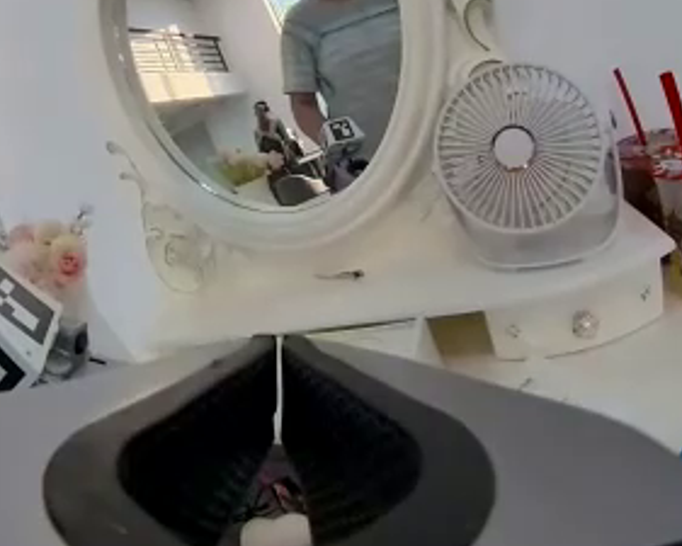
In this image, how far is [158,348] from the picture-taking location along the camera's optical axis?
1.754 ft

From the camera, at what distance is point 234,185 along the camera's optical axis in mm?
549

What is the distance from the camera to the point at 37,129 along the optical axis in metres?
0.620

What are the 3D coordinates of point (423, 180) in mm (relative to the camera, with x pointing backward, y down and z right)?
(-432, -106, 101)

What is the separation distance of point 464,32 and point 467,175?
0.534ft

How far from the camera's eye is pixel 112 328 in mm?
431

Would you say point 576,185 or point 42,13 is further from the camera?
point 42,13

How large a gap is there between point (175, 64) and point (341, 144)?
311 millimetres

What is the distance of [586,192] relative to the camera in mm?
281

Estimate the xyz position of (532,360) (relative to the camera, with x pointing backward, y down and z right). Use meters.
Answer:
(-0.369, 0.093, 0.190)

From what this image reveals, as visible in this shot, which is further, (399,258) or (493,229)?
(399,258)

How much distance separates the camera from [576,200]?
28.8 centimetres

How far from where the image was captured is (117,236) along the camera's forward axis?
0.653 meters

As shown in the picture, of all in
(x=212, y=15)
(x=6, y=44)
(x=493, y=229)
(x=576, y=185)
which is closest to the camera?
(x=576, y=185)

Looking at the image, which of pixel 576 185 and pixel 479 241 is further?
pixel 479 241

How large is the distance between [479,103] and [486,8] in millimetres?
125

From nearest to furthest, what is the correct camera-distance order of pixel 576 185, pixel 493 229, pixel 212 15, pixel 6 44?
pixel 576 185 → pixel 493 229 → pixel 212 15 → pixel 6 44

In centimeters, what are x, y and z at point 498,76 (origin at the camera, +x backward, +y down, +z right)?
(-28.6, -16.3, 14.6)

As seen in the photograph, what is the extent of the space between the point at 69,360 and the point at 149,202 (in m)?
0.419

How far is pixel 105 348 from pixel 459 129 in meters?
0.475

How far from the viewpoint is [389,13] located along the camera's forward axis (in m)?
0.358

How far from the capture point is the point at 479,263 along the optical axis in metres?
0.395

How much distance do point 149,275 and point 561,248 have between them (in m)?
0.662
